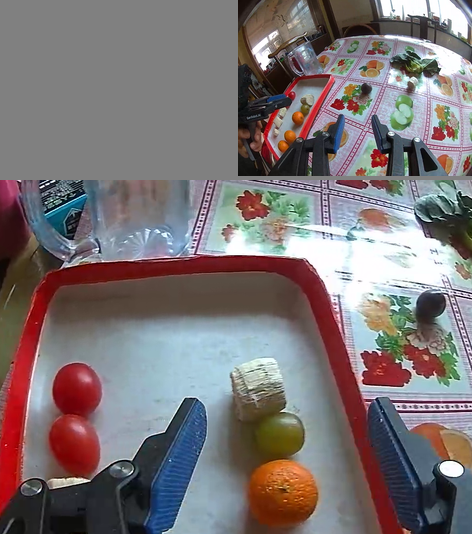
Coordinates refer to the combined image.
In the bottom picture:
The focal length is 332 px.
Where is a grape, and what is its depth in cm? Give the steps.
Location: (279, 432)
Edges: (255, 444), (304, 428)
Apparent span = sqrt((304 - 255)^2 + (444 - 428)^2) = 52 px
Physical span: about 2.8 cm
Distance = focal length * physical span / apparent span = 332 * 2.8 / 52 = 17.9 cm
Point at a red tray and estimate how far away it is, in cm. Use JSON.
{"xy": [330, 309], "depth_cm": 22.1}
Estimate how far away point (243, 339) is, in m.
0.23
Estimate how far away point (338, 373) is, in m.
0.21
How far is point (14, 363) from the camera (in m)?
0.15
